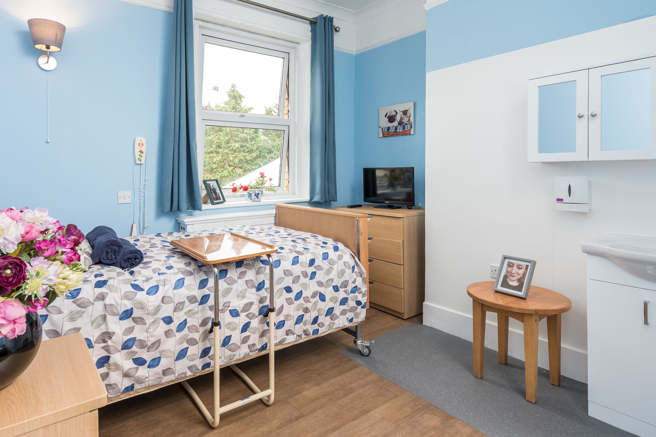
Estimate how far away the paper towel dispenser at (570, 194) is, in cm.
223.0
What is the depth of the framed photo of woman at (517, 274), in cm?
224.0
